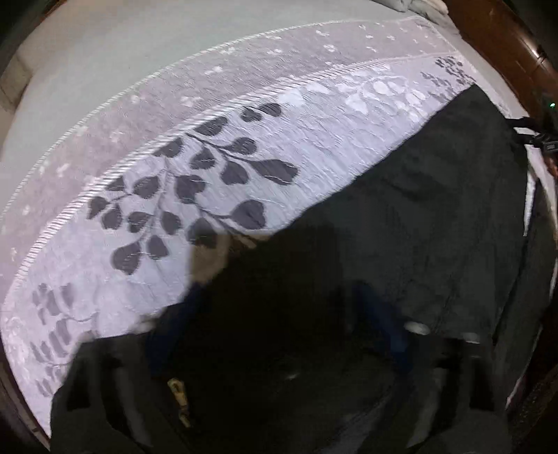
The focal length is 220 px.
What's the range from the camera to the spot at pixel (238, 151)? 161 millimeters
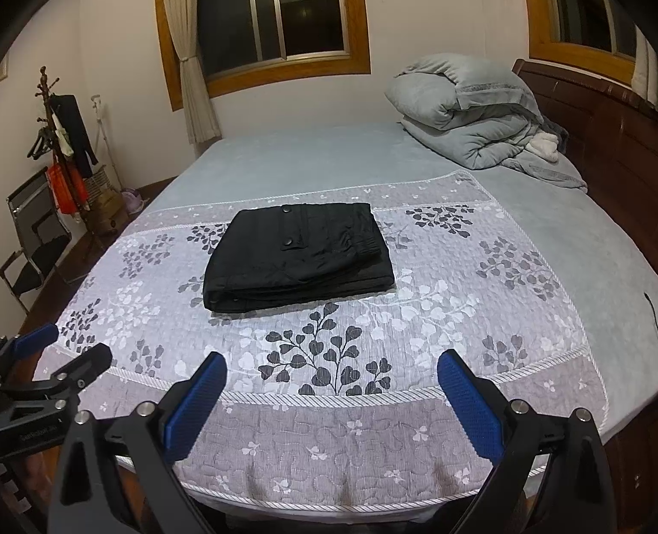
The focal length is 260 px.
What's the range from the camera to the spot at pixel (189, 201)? 869 millimeters
